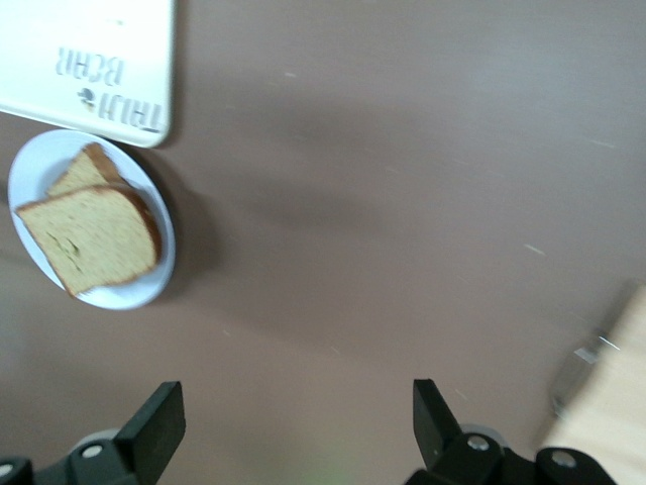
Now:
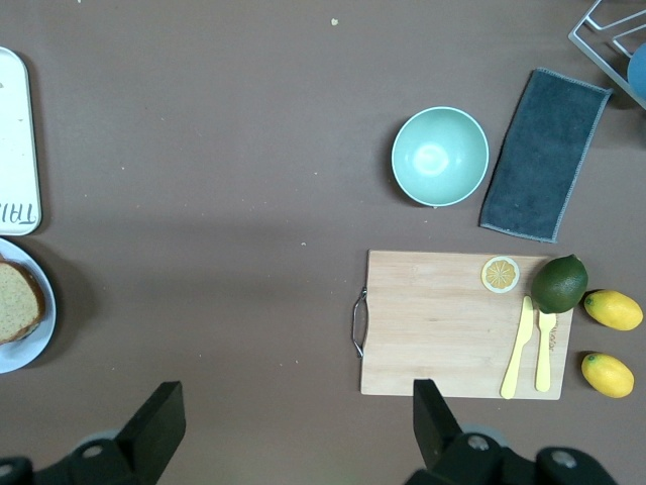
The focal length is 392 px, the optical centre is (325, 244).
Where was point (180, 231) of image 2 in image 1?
[352, 188]
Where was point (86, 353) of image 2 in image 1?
[199, 308]
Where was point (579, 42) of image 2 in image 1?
out of view
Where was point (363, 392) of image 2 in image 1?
hidden
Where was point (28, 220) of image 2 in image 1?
[153, 127]
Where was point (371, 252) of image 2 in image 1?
out of view
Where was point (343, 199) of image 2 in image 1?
[634, 197]
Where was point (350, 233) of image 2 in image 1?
[620, 253]
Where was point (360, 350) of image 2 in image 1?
[560, 409]
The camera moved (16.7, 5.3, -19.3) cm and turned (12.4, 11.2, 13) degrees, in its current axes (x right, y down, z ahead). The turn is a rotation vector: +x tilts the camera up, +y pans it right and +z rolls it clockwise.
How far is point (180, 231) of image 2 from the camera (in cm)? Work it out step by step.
Match in image 1: (352, 188)
Lens distortion: small
Without the rotation = (352, 188) rotated by (-12.4, -11.2, -13) degrees = (272, 277)
Parallax in x = 272 - 180 = 92 px
Pixels from centre = 272 - 325 = -53 px
Depth = (focal length · move right - pixels from centre · move ahead) / parallax = (392 · 16.7 - (-53) · (-19.3)) / 92 = (6546.4 - 1022.9) / 92 = 5523.5 / 92 = 60.0 cm
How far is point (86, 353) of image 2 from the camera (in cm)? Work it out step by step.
Match in image 1: (199, 308)
Lens distortion: small
Without the rotation = (199, 308) rotated by (-12.4, -11.2, -13) degrees = (127, 451)
Parallax in y = 451 - 353 = 98 px
Pixels from centre = 451 - 244 = 207 px
Depth = (focal length · move down - pixels from centre · move ahead) / parallax = (392 · 5.3 - 207 · (-19.3)) / 98 = (2077.6 - (-3995.1)) / 98 = 6072.7 / 98 = 62.0 cm
